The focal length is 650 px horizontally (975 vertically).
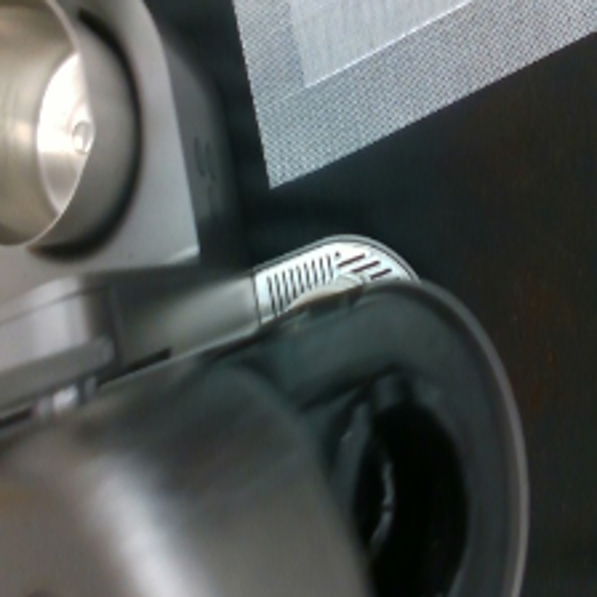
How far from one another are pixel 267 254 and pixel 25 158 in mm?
172

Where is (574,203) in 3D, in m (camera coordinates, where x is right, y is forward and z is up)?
(0.188, 0.467, 0.045)

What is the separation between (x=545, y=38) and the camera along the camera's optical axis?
1.534ft

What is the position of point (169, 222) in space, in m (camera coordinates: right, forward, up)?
(-0.079, 0.372, 0.029)

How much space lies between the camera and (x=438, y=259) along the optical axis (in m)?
0.482

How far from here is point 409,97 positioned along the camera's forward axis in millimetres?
483

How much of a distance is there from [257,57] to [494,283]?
210 mm

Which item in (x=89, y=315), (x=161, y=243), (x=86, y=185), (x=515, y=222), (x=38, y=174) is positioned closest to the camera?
(x=89, y=315)

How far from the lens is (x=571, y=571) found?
0.475 metres

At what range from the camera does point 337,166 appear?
0.492m

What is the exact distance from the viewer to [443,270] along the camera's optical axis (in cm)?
48.2

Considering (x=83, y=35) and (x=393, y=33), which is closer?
(x=83, y=35)

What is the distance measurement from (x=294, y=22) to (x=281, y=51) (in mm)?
17

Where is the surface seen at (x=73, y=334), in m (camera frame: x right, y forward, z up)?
(-0.087, 0.243, -0.009)

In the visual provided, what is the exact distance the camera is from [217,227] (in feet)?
1.359

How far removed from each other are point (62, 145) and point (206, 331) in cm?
14.4

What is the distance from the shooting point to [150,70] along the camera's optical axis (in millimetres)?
372

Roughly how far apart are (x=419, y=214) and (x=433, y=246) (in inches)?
0.73

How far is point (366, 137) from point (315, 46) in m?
0.060

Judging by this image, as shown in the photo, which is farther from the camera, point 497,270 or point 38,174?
point 497,270

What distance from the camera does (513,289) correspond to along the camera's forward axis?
475 mm

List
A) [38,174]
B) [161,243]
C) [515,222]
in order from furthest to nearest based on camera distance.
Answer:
[515,222] → [38,174] → [161,243]
